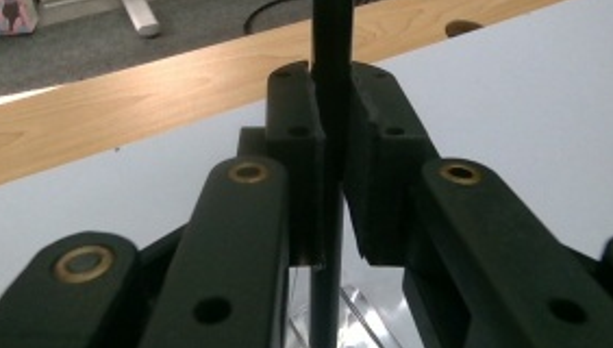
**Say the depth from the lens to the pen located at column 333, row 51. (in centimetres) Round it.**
10

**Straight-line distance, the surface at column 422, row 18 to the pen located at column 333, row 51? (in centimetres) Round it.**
41

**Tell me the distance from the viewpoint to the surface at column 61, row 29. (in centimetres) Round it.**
141

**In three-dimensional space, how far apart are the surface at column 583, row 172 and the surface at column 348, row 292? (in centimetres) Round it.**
20

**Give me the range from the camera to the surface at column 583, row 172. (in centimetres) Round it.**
33

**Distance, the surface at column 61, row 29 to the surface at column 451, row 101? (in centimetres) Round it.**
140

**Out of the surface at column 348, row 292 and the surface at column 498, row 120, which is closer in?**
surface at column 348, row 292

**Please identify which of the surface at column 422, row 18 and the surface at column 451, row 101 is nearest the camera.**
surface at column 451, row 101

